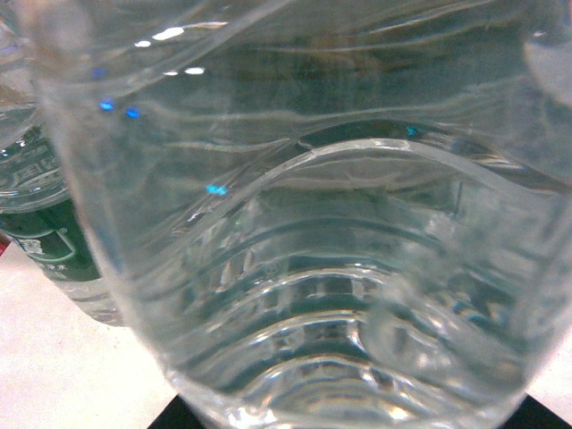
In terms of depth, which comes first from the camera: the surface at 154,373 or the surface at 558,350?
the surface at 558,350

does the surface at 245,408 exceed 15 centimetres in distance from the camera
no

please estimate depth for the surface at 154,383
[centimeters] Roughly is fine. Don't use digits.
twenty-one centimetres

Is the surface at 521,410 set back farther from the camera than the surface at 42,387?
no

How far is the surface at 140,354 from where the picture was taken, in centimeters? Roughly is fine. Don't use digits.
twenty-two centimetres

